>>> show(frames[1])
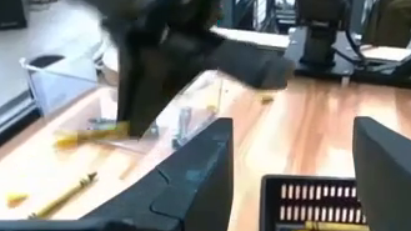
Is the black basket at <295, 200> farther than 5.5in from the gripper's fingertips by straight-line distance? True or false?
true
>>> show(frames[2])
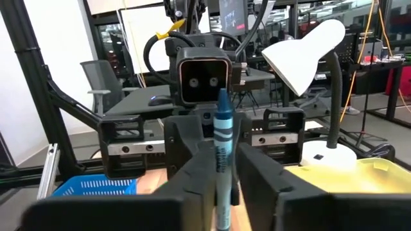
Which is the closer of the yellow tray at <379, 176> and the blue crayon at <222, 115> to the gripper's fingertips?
the blue crayon
